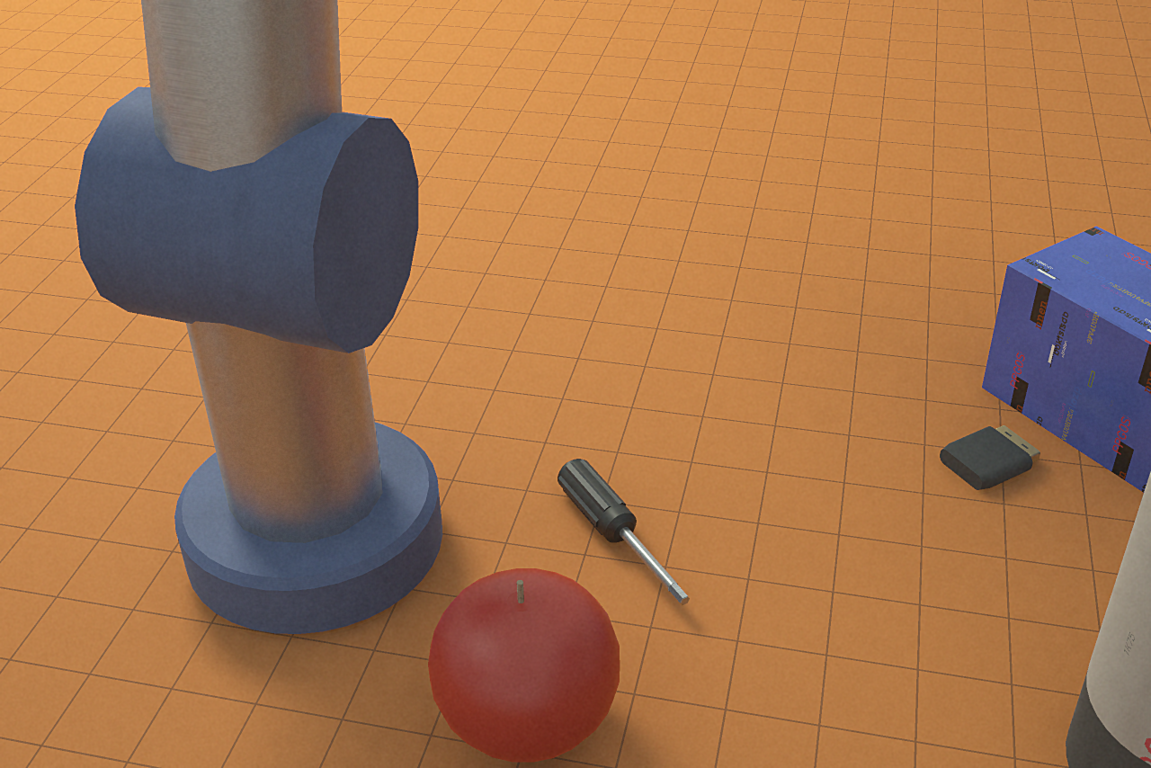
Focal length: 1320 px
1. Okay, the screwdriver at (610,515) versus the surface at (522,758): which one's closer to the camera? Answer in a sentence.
It looks like the surface at (522,758) is nearer.
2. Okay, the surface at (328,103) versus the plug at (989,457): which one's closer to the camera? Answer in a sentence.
It looks like the surface at (328,103) is nearer.
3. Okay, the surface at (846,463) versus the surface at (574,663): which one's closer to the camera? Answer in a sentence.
It looks like the surface at (574,663) is nearer.
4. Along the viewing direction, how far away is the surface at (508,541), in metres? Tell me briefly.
Maybe 0.635m.
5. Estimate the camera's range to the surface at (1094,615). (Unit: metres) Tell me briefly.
Approximately 0.590m.
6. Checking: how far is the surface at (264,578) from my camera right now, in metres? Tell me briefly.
Maybe 0.569m.
